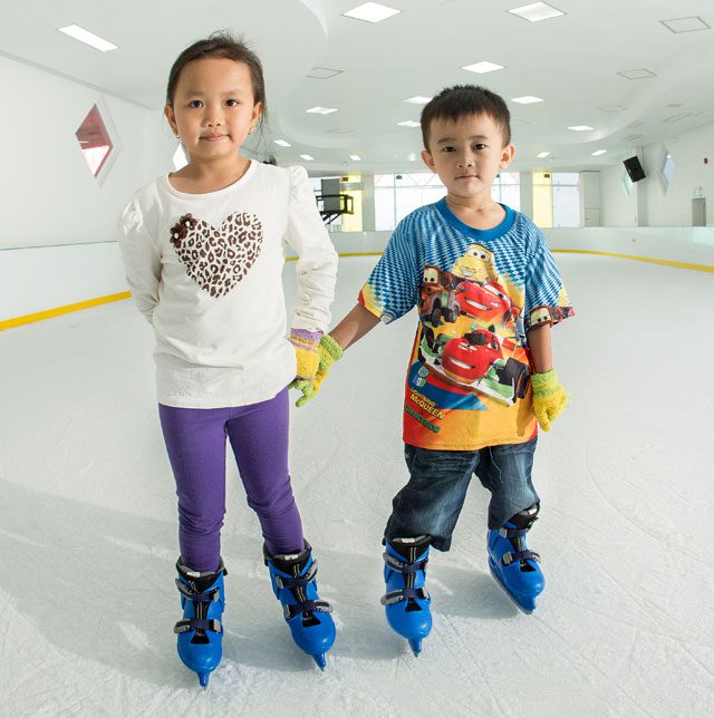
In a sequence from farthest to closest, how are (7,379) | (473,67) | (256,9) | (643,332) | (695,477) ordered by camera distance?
(473,67), (256,9), (643,332), (7,379), (695,477)

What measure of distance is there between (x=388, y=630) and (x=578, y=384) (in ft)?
7.30

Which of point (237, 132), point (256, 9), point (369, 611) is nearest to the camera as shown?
point (237, 132)

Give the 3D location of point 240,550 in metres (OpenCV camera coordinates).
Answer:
(-0.28, 0.46, 1.73)

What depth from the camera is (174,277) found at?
1.19 m

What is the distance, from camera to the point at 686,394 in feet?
10.1

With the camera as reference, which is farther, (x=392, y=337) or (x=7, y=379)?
(x=392, y=337)

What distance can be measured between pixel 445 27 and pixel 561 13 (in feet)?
3.79

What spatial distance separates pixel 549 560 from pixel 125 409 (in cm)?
206

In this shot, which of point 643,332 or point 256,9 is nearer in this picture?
point 643,332

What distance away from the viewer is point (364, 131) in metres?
14.9

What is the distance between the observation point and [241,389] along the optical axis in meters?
1.19

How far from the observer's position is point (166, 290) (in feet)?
3.96

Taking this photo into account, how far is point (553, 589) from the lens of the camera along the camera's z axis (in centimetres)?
151

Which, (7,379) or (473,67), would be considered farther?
(473,67)

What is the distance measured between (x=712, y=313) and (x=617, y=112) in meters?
9.14

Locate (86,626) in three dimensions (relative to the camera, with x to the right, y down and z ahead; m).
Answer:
(-0.54, 0.53, 1.43)

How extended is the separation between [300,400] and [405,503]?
287 millimetres

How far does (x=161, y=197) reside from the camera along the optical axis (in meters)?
1.18

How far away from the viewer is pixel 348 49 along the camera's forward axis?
325 inches

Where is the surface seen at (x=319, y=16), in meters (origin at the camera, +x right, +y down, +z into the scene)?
(-0.35, -3.18, 6.65)

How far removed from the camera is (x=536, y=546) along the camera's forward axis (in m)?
1.70

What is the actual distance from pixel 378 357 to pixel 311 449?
1.75 m
